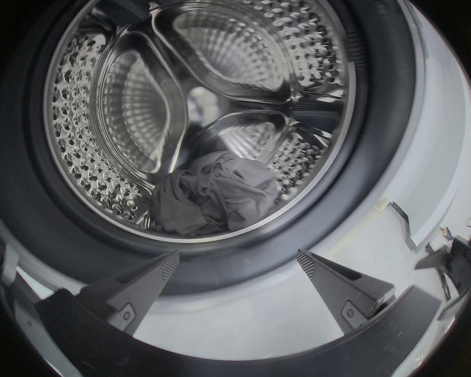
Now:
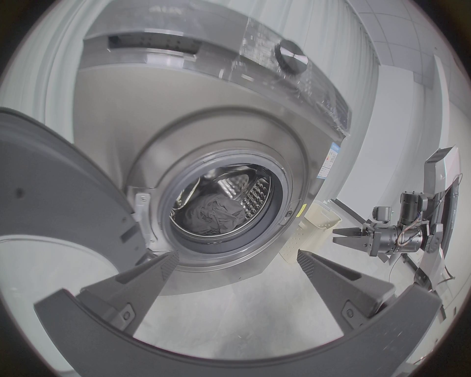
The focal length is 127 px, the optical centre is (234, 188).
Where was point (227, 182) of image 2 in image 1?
[239, 135]
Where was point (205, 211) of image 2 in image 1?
[192, 180]
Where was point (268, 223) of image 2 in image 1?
[346, 205]
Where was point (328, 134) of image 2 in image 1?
out of view
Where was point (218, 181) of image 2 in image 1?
[222, 131]
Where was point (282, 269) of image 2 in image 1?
hidden
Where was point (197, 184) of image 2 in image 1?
[184, 136]
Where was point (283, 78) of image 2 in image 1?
out of view
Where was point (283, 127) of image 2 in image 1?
out of view
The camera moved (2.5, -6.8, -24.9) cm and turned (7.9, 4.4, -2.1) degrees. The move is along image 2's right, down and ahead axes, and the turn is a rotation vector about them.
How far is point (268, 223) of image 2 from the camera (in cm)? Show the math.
In image 1: (346, 205)
Lens distortion: too large to triangulate
Depth ≈ 38.3 cm
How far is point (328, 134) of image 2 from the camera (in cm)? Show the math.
In image 1: out of view, so can't triangulate
Depth ≈ 24.4 cm
